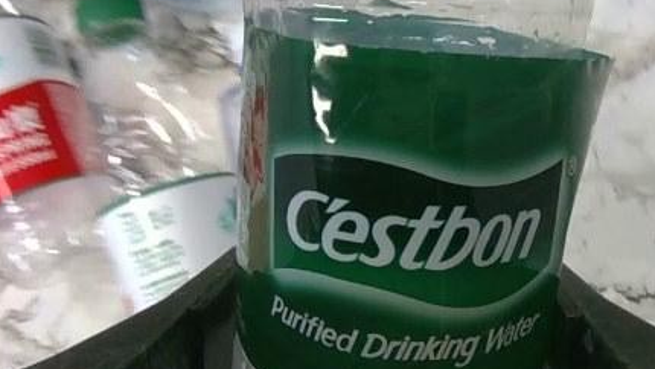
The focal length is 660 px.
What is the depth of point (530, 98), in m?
0.086
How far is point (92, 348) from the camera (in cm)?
8.9
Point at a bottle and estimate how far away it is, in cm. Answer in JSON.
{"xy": [8, 101], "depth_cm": 31.0}
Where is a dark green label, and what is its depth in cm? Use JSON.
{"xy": [416, 147], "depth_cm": 8.3}
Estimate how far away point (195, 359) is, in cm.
9.7
